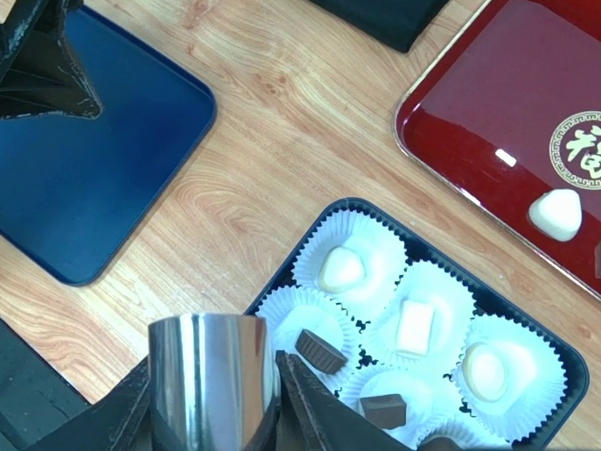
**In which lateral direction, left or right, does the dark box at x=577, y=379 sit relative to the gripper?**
right

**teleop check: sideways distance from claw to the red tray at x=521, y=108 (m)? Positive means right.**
0.211

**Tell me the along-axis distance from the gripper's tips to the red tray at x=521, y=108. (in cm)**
27.2

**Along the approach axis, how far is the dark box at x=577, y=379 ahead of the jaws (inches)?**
3.6

